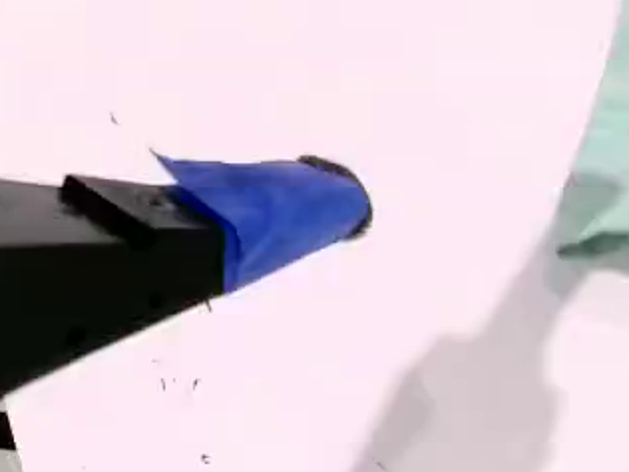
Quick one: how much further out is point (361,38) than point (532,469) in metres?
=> approx. 0.075 m
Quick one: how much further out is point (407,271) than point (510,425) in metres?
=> approx. 0.032 m
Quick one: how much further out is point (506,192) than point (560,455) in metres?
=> approx. 0.026 m
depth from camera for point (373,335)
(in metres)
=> approx. 0.212 m
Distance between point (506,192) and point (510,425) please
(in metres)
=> approx. 0.058 m
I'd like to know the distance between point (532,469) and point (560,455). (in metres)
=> approx. 0.007 m
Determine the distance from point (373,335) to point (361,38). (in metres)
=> approx. 0.095 m
